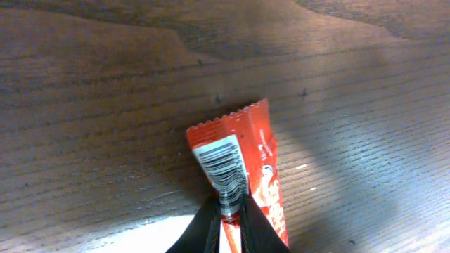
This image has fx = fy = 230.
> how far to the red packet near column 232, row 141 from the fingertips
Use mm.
The red packet near column 232, row 141 is 32 millimetres away.
